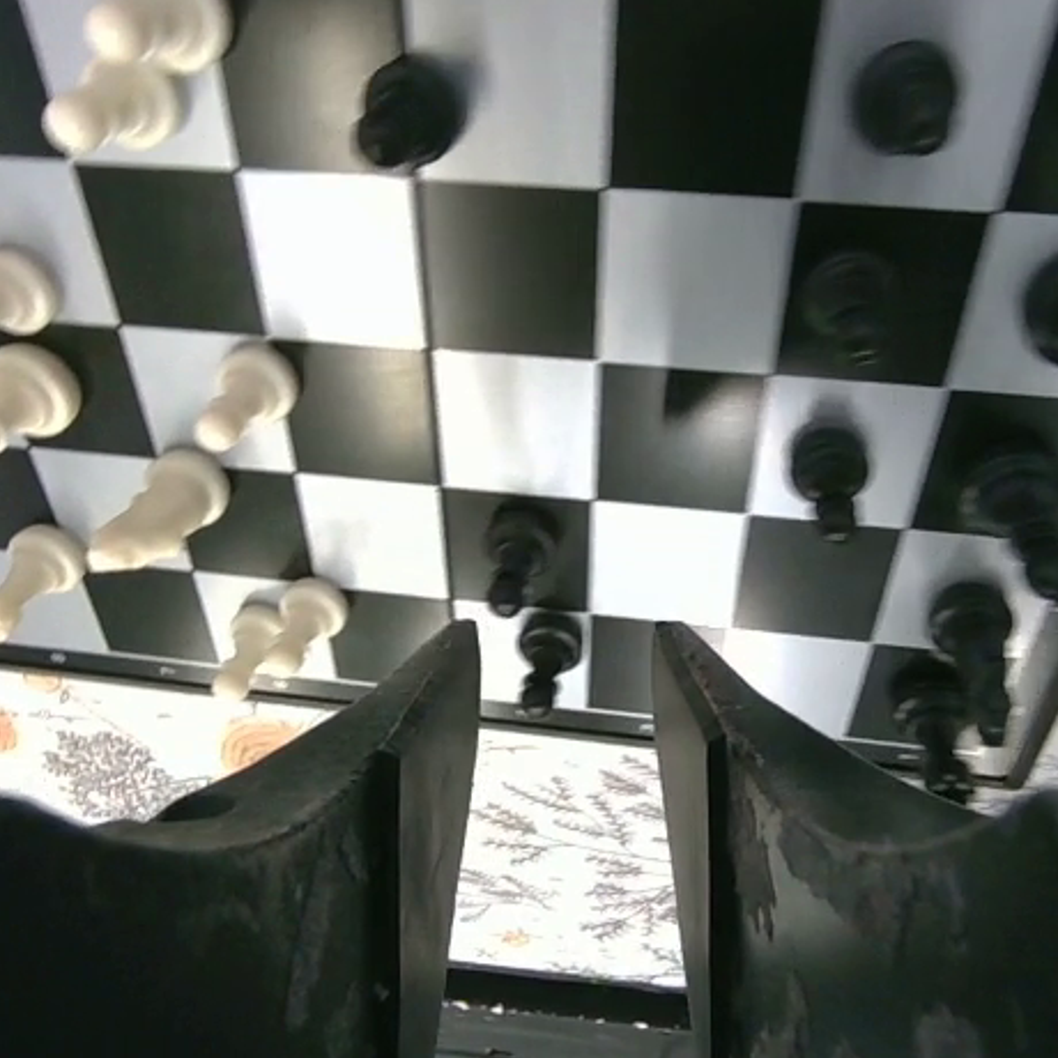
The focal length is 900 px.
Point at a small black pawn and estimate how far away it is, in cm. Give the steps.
Location: (829, 461)
Endpoints: (794, 484), (865, 484)
Size in pixels = 865 - 794 = 71 px
True size ≈ 1.3 cm
Distance from the camera = focal length · true size / size in pixels = 900 · 1.3 / 71 = 16.5 cm
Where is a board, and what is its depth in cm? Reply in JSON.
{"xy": [553, 318], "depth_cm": 16.5}
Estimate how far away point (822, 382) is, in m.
0.165
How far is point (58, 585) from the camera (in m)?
0.214
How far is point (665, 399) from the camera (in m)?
0.171
